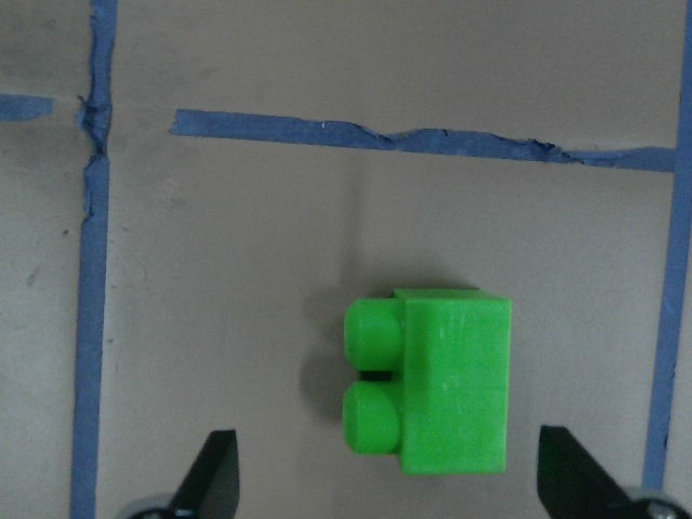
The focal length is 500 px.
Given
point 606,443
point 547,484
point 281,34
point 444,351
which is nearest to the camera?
point 547,484

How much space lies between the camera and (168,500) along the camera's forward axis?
8.09 inches

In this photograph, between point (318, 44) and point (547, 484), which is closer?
point (547, 484)

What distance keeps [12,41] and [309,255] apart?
5.47 inches

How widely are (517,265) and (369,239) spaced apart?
0.063 meters

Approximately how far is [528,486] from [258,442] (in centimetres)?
11.6

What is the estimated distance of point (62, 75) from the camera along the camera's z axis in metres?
0.191

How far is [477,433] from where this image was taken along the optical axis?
0.174 m

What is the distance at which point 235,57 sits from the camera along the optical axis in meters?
0.195

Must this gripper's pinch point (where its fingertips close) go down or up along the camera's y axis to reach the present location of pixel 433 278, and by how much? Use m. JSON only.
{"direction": "up", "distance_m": 0.050}

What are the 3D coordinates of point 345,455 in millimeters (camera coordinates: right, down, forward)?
(-1, 82, 209)

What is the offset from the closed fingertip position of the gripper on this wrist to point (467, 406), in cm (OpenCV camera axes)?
(2.9, -0.7, 1.3)

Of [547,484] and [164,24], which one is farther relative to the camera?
[164,24]

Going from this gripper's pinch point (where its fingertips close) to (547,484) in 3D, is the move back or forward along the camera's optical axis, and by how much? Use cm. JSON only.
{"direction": "back", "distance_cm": 2.2}

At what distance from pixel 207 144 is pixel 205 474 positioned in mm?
125

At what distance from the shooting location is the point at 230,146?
0.647 feet

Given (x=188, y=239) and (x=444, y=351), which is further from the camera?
(x=188, y=239)

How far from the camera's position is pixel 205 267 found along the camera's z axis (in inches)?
7.87

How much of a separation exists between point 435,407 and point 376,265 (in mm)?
60

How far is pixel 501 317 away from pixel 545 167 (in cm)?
7.2

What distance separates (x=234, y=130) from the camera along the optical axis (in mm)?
197

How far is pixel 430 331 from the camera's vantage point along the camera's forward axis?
0.173m

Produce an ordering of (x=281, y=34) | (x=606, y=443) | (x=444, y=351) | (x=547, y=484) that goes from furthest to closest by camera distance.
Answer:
(x=606, y=443)
(x=281, y=34)
(x=444, y=351)
(x=547, y=484)

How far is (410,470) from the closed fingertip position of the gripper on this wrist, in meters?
0.022

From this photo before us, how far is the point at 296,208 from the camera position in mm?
200

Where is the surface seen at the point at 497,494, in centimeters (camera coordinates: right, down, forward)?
(6.4, 10.1, 21.5)

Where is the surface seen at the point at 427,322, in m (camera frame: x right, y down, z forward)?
(0.027, 0.022, 0.173)
